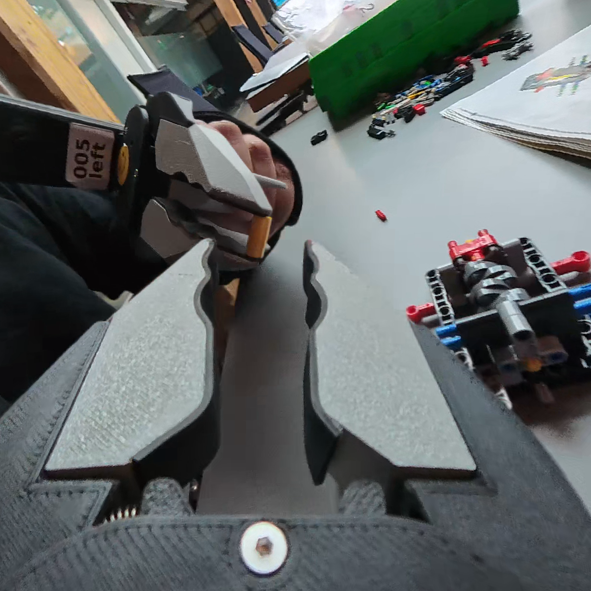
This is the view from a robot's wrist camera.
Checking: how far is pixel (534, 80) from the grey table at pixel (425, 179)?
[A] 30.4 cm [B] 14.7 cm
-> B
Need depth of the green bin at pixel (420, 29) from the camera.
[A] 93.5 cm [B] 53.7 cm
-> B
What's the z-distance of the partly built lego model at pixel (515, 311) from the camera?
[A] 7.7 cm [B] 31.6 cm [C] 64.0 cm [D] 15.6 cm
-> D
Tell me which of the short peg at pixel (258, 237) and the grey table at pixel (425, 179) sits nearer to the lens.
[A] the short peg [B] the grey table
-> A
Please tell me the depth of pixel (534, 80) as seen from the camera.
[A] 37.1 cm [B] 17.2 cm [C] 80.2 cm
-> A
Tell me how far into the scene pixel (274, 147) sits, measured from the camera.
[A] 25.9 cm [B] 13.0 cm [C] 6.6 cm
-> A
